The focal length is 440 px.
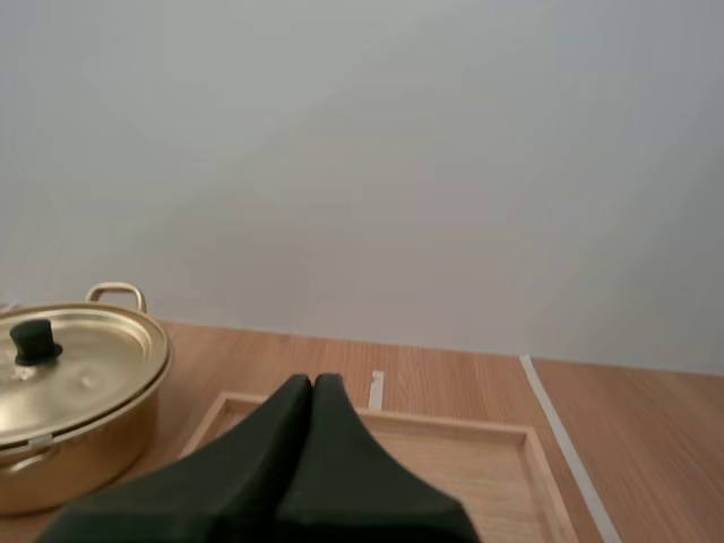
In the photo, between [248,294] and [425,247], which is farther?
[248,294]

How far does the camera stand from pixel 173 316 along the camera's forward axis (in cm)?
52.1

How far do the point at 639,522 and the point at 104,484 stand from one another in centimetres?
37.1

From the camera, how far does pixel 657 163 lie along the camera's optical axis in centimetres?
40.8

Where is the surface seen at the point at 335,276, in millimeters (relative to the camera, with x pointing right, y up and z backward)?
(-33, -2, -481)

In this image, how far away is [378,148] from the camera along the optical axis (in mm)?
425

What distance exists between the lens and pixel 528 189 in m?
0.427

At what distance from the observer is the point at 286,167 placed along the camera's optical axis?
441 millimetres

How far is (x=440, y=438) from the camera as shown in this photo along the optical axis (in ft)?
1.161

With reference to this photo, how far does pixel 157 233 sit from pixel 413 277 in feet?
0.930

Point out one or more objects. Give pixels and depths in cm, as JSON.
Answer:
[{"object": "tray", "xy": [475, 454], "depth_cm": 34.2}, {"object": "pot", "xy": [68, 420], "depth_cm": 25.7}]

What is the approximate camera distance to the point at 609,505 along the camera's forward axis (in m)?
0.314

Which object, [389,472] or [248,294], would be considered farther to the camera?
[248,294]

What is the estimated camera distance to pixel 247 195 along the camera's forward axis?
45.5cm

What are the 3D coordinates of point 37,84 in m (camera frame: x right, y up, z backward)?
(-0.323, 0.189, -0.431)

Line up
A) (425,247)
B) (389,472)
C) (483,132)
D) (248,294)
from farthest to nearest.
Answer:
(248,294)
(425,247)
(483,132)
(389,472)

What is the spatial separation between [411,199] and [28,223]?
0.428 meters

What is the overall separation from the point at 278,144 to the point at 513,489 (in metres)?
0.361
